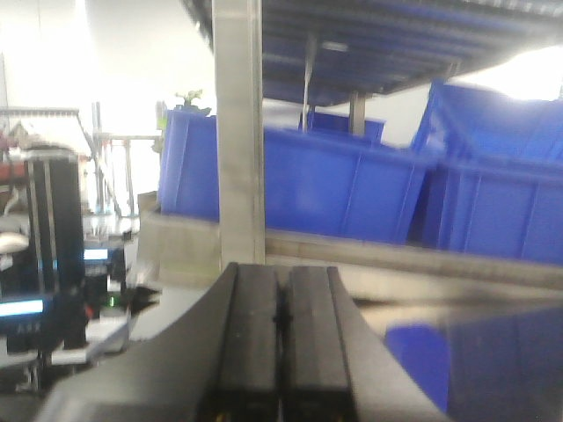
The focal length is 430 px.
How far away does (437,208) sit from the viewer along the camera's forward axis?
726 millimetres

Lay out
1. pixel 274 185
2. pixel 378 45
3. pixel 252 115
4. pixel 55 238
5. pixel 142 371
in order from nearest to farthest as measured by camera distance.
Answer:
pixel 142 371, pixel 252 115, pixel 274 185, pixel 55 238, pixel 378 45

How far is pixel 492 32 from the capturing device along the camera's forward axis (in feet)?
3.840

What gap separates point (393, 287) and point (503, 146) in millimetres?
482

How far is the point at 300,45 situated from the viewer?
4.739 feet

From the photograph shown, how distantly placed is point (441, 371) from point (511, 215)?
40.6 cm

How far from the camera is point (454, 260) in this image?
0.664 meters

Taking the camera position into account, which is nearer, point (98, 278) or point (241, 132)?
point (241, 132)

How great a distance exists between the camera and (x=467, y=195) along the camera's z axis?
2.234ft

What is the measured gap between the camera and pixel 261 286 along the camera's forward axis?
10.2 cm

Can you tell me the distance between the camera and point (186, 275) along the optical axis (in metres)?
0.642

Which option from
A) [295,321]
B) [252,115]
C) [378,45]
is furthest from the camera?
[378,45]

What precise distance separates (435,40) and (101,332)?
1280mm

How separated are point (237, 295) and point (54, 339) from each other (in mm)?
1211

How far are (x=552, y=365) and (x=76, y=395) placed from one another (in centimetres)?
54.7

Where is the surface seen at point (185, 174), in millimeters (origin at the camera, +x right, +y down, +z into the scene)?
(-128, -24, 660)

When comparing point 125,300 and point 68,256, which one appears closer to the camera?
point 125,300

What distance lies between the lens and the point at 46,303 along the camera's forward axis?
110.8cm

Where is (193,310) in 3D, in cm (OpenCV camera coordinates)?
(-1.6, 2.5, 9.1)

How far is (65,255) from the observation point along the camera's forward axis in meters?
1.250

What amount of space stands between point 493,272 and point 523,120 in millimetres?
407

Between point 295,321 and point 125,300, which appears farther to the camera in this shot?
point 125,300

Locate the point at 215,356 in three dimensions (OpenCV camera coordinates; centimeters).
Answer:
(-0.9, 2.8, 7.4)
